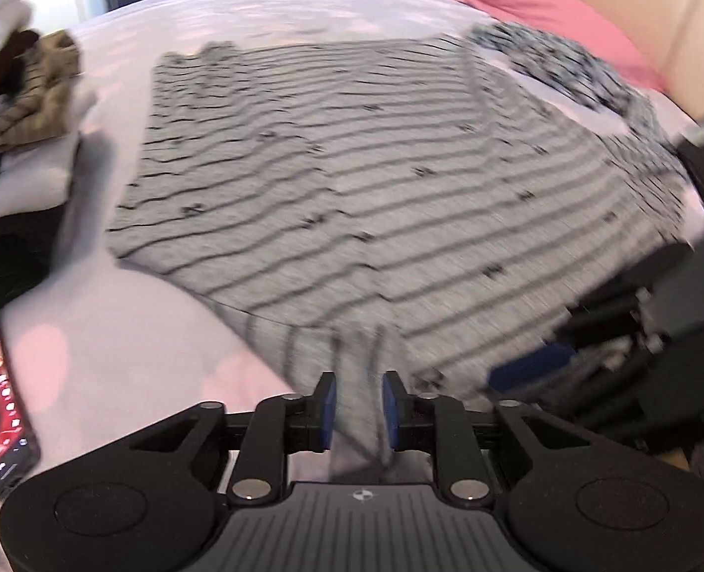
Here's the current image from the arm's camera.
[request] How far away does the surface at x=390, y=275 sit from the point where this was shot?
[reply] 25.6 centimeters.
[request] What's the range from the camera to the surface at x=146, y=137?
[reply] 34.7 centimeters.
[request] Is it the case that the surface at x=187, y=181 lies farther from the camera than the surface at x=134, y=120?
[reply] No.
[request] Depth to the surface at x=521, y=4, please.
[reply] 76.1 centimeters.
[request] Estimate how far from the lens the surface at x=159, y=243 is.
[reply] 26.5 centimeters.
